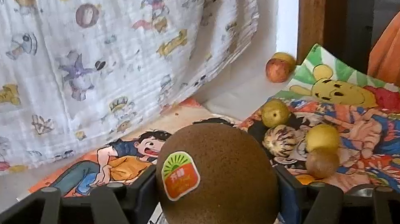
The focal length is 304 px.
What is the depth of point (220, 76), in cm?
71.2
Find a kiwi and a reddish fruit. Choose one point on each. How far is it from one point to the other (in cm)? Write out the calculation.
Kiwi: pixel (218, 186), depth ≈ 11.3 cm
Reddish fruit: pixel (278, 69), depth ≈ 76.3 cm
Difference across the image ≈ 19.1 cm
Depth difference = 76.3 - 11.3 = 65.0 cm
Total distance = √(difference across the image² + depth difference²) = √(19.1² + 65.0²) = 67.7 cm
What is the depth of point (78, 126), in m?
0.417
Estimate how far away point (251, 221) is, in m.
0.113
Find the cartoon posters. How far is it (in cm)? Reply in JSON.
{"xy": [377, 162], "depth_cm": 45.1}
